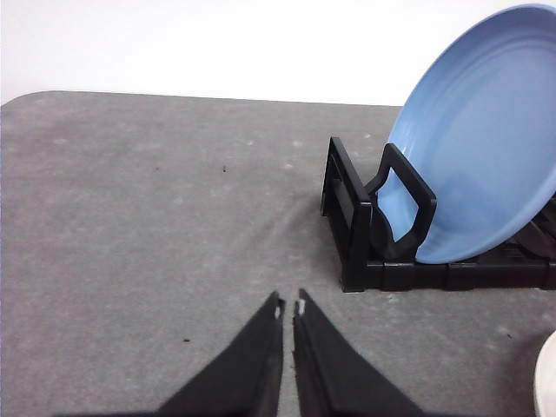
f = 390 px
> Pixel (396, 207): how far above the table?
about 2.9 cm
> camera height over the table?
about 20.9 cm
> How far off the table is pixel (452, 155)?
about 7.9 cm
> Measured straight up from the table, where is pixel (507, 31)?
about 17.8 cm
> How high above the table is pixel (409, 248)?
about 3.4 cm
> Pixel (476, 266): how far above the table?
about 2.3 cm
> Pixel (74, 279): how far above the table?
about 0.0 cm
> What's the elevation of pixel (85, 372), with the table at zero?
about 0.0 cm
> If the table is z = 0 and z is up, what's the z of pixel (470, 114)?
about 11.2 cm
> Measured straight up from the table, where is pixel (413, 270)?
about 1.9 cm
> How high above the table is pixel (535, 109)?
about 13.6 cm
